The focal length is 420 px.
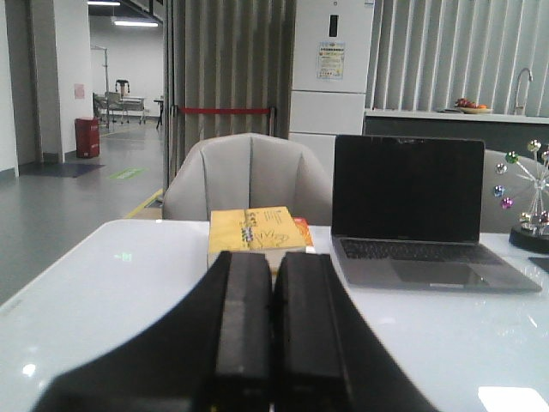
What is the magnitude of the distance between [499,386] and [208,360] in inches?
18.75

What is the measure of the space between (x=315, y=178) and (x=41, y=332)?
0.86 metres

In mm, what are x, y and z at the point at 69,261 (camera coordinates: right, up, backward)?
(-352, -127, -726)

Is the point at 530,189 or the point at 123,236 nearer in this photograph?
the point at 123,236

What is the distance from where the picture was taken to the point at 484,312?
1.945ft

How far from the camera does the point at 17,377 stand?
42.9cm

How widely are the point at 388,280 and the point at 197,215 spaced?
2.169ft

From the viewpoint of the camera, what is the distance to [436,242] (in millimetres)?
860

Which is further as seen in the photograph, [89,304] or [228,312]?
[89,304]

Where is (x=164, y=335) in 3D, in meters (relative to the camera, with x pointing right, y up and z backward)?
(-0.020, -0.027, -0.077)

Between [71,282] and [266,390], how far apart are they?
0.66 metres

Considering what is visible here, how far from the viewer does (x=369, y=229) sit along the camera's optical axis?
0.87m

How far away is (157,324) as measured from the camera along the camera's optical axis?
0.266ft

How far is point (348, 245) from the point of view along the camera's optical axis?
2.702ft

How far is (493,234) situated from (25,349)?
3.009ft

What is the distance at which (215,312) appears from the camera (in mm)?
88

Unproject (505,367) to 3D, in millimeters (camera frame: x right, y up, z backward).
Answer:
(257, -201, -472)

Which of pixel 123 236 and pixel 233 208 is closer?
pixel 123 236

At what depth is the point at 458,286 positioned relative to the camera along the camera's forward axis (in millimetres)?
660

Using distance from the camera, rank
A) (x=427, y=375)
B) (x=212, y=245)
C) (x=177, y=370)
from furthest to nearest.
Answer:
1. (x=212, y=245)
2. (x=427, y=375)
3. (x=177, y=370)

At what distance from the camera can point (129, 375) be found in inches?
2.59

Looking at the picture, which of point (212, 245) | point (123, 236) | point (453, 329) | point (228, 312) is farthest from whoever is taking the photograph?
point (123, 236)

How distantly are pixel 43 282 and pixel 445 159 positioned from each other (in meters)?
0.76
